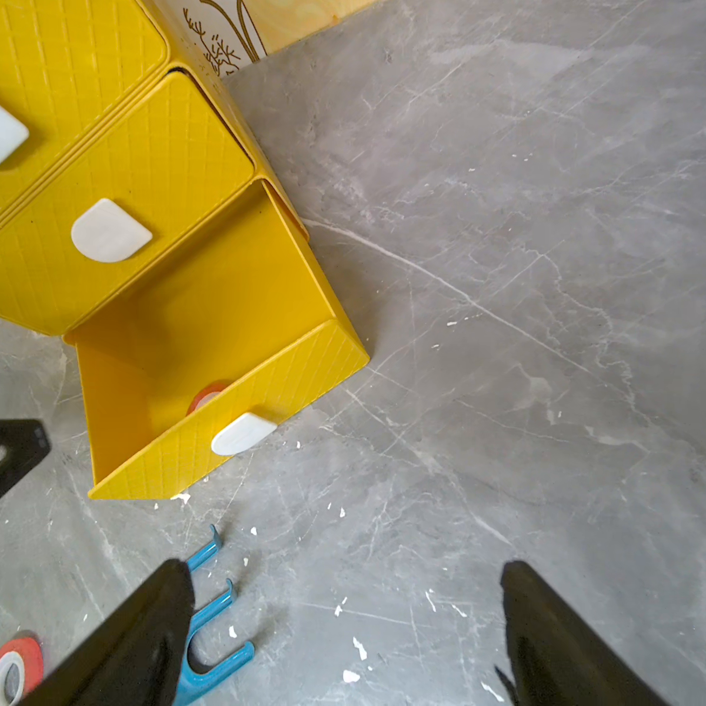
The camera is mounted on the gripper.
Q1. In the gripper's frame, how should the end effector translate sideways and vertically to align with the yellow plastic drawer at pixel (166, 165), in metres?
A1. 0.102 metres to the left / 0.077 metres up

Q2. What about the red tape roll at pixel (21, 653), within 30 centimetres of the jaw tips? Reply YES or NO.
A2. NO

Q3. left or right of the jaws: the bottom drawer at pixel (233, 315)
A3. left

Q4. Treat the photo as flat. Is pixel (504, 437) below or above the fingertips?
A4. above

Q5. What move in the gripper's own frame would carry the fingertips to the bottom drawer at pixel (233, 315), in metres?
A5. 0.089 metres to the left / 0.030 metres down / 0.244 metres forward

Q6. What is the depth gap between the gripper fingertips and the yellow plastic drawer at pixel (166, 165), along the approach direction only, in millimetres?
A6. 190 millimetres

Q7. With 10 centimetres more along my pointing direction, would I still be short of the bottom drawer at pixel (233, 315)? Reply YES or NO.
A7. YES

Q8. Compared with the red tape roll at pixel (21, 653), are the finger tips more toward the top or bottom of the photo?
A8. top

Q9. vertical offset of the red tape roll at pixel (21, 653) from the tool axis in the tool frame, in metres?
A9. 0.234 metres down

